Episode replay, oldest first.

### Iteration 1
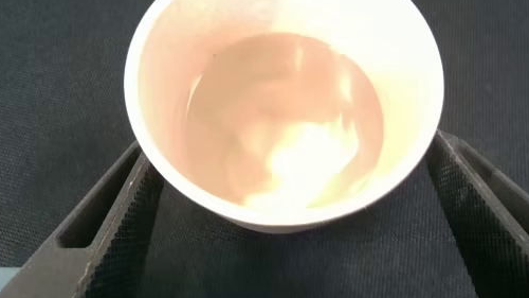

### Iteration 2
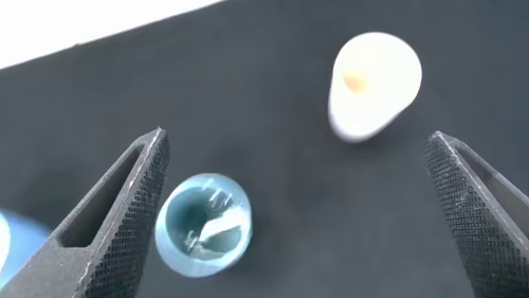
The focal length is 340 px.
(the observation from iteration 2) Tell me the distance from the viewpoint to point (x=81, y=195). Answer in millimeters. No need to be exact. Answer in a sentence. It's 381 millimeters away.
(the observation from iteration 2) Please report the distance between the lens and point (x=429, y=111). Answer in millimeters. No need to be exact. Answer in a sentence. It's 399 millimeters away.
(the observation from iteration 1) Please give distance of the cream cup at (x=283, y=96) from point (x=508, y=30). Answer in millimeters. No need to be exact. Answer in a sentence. That's roughly 155 millimeters.
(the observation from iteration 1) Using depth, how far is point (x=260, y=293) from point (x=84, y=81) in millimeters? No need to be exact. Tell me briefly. Somewhere around 147 millimeters.
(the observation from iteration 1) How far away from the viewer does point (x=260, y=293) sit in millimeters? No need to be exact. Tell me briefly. Approximately 152 millimeters.
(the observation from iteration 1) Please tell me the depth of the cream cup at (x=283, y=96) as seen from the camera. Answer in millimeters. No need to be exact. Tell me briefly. Approximately 130 millimeters.
